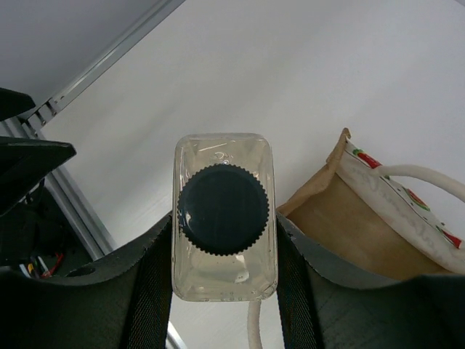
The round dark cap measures 3.3cm across.
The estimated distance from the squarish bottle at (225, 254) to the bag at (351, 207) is 37.1cm.
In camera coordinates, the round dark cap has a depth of 10.2cm.
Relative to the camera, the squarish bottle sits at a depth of 10.2cm.
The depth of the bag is 42.5cm.
